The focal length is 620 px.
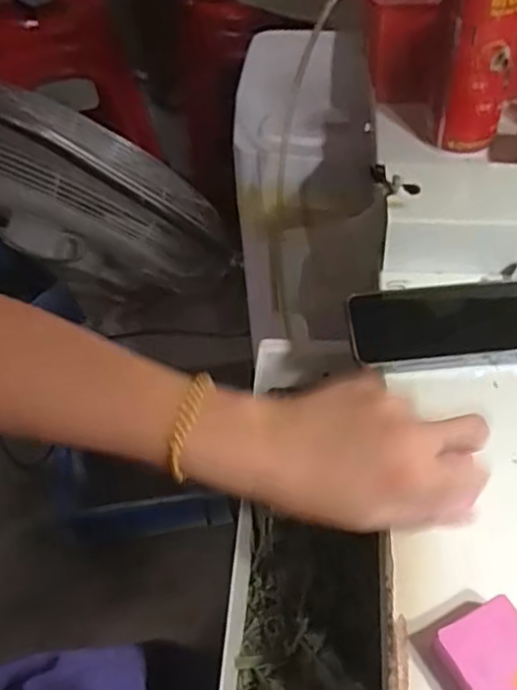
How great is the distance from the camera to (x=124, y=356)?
0.33m

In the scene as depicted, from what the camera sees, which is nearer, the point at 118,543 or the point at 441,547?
the point at 441,547

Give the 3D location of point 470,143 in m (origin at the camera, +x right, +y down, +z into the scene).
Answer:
(0.186, -0.166, 0.579)

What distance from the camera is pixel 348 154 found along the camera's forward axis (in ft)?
2.39

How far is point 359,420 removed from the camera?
0.31 m

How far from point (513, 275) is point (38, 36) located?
4.372 ft

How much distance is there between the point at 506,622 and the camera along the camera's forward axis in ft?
0.89

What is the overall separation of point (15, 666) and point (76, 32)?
1429 millimetres

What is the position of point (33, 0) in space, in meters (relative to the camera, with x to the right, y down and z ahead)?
(-0.428, -0.643, 1.500)

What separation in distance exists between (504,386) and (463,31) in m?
0.28

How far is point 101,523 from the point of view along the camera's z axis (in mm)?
1154

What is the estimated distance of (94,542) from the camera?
1.15m

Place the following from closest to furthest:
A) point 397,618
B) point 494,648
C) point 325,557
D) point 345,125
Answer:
1. point 494,648
2. point 397,618
3. point 325,557
4. point 345,125

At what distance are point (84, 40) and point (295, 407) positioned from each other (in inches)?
55.59

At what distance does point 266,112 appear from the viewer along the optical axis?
0.78m

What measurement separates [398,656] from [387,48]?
21.47 inches

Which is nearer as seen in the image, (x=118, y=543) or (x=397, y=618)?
(x=397, y=618)

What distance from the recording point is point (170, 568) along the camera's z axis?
1125 mm

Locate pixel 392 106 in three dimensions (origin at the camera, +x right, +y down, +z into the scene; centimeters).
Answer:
(13.2, -21.5, 65.5)

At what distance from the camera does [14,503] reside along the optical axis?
1186mm

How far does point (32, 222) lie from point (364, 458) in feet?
3.42

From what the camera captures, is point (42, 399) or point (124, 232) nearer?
point (42, 399)

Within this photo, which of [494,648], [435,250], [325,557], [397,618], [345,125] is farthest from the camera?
[345,125]
